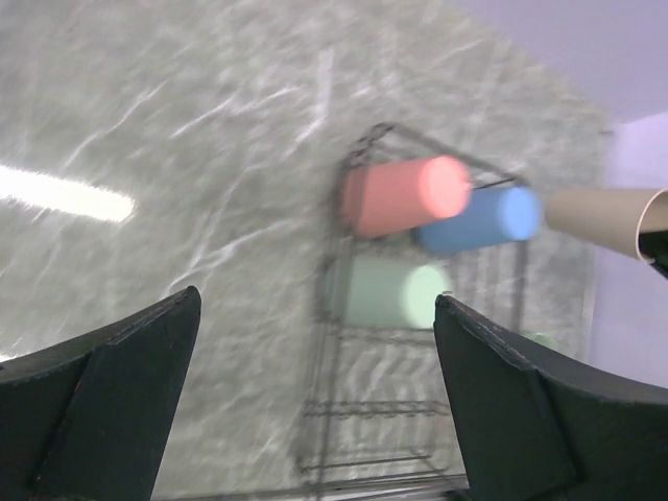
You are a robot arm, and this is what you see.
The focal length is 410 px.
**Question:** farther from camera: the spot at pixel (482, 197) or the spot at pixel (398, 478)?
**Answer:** spot at pixel (398, 478)

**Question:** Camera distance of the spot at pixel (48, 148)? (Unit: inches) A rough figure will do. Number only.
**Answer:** 14

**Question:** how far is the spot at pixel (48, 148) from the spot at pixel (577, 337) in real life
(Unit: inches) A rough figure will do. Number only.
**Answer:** 34

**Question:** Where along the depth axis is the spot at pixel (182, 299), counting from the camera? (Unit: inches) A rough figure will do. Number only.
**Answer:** 5

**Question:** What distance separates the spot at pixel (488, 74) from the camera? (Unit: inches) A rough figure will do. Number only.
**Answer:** 26

